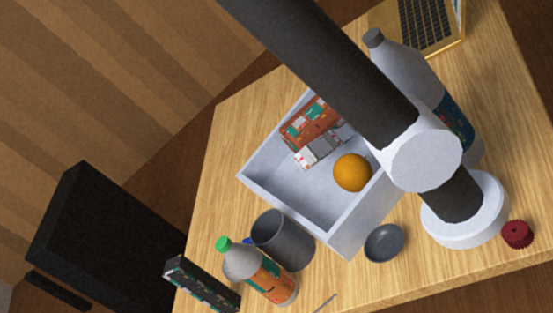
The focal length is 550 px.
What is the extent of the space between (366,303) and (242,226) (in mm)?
441

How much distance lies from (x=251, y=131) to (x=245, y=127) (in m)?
0.046

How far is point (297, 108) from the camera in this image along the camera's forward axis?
1333 mm

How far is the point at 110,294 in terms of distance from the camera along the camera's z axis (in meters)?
2.391

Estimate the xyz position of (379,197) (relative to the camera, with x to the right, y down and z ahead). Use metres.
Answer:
(0.187, 0.076, 1.011)

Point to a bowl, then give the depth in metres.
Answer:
[384, 243], 0.990 metres

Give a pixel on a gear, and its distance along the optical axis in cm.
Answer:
[517,234], 81.9 cm

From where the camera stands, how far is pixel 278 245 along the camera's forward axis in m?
1.039

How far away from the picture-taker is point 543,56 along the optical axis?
2245mm

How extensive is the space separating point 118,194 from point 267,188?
1.491 meters

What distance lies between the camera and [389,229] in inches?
39.18

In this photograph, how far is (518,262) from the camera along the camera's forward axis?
82.8cm

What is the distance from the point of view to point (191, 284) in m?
1.060

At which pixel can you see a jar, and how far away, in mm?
[309, 123], 1143 mm

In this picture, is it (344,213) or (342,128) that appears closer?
(344,213)

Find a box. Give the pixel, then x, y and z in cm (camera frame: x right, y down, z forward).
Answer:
[323,146], at (9.4, -1.9, 110.3)

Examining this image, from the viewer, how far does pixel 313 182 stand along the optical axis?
1228 mm

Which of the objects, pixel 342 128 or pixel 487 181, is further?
pixel 342 128

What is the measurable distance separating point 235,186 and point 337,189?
1.172 ft

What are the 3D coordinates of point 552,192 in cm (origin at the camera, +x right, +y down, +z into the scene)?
(41.7, 5.5, 85.2)

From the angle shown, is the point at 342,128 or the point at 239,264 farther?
the point at 342,128
